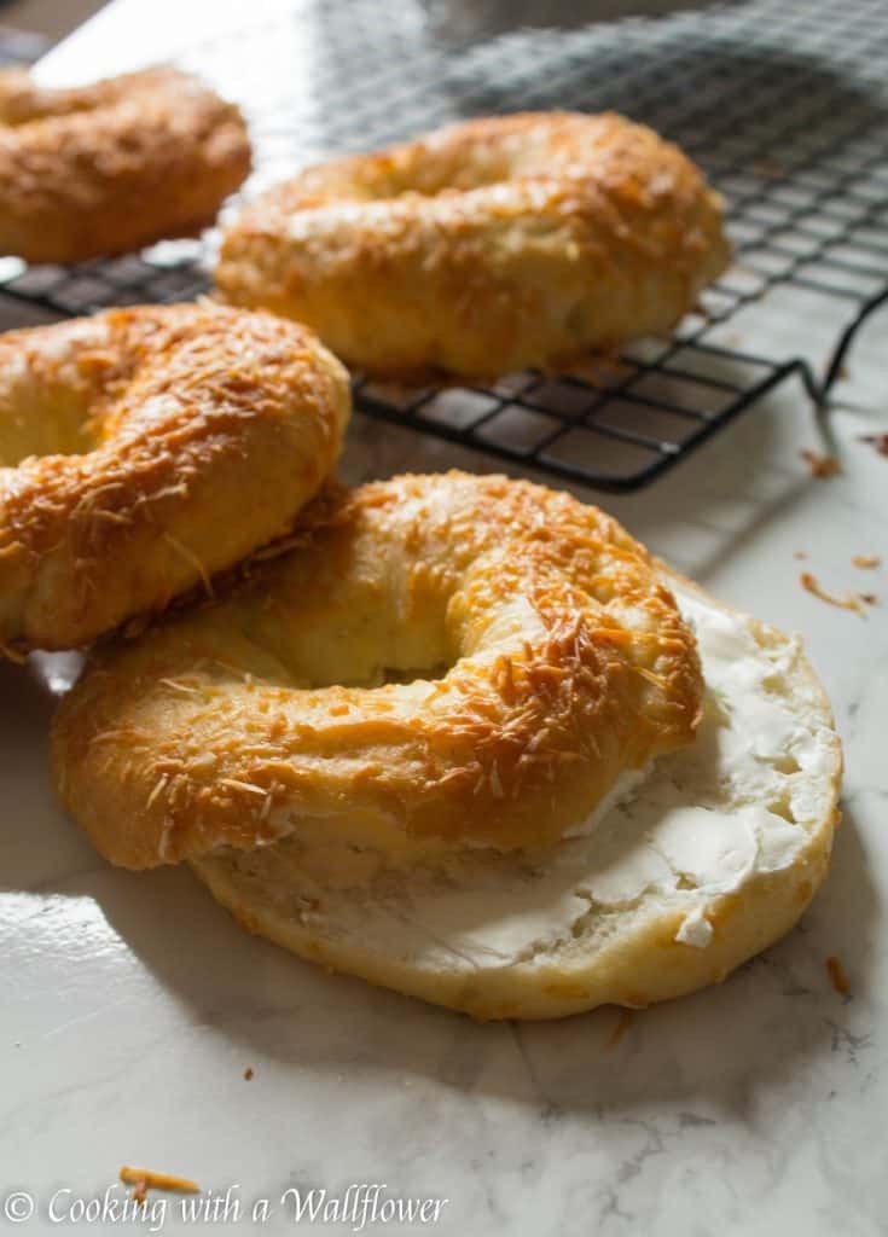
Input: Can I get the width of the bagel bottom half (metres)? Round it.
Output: 0.09
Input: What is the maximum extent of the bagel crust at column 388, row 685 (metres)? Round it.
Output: 0.10
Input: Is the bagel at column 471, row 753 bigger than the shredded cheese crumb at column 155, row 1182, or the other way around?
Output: bagel
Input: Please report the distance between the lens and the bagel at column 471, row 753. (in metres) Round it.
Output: 0.31
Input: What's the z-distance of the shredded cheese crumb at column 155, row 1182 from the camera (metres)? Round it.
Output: 0.29
